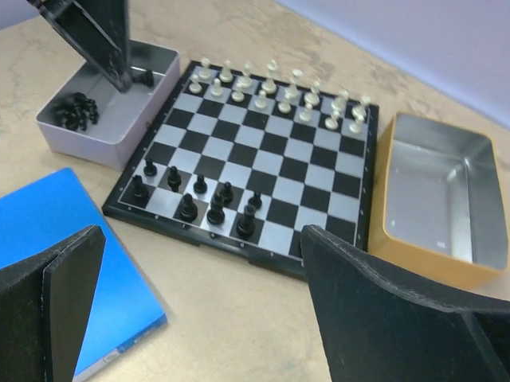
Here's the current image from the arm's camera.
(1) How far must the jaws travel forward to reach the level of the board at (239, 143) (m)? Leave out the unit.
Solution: 0.239
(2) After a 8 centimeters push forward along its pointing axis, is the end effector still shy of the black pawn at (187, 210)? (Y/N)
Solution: Y
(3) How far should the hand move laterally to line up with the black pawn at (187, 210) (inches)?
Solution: left by 0.7
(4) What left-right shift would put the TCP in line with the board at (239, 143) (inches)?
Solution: right by 1.8
